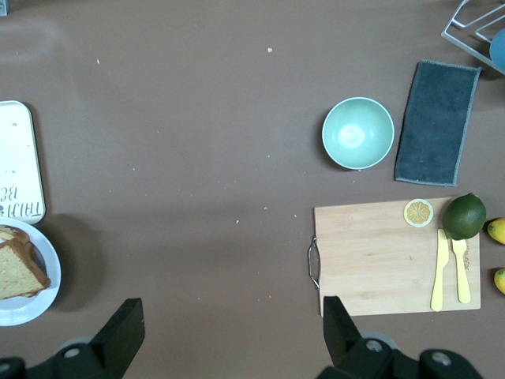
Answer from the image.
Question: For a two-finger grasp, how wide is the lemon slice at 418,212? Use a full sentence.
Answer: The real width of the lemon slice at 418,212 is roughly 0.056 meters.

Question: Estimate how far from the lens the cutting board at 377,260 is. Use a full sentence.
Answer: Looking through the camera, the cutting board at 377,260 is about 0.627 meters away.

